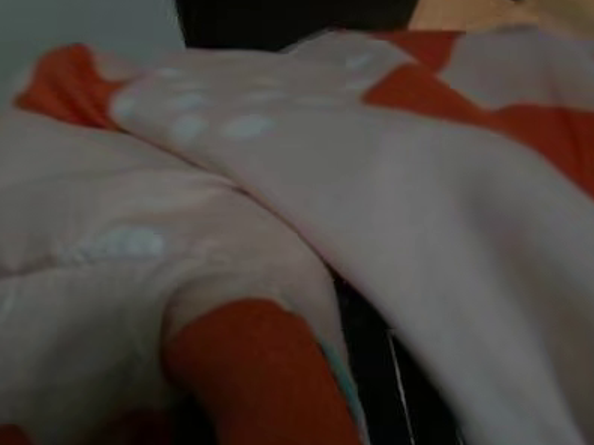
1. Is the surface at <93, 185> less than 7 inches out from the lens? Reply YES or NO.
YES.
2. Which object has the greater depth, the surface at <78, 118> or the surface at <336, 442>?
The surface at <78, 118>.
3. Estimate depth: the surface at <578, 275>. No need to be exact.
Roughly 3 inches.
